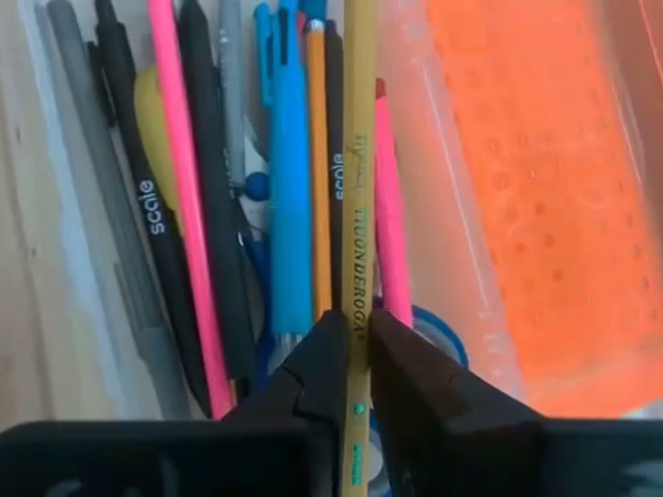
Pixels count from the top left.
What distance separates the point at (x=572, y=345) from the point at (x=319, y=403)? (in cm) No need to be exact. 19 cm
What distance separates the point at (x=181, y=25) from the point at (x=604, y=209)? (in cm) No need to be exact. 21 cm
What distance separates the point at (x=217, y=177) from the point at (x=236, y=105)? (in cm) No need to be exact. 3 cm
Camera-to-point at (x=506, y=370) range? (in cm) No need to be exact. 17 cm
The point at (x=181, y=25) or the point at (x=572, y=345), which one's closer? the point at (x=181, y=25)
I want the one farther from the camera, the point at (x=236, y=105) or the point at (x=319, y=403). the point at (x=236, y=105)
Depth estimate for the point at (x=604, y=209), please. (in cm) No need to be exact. 23 cm
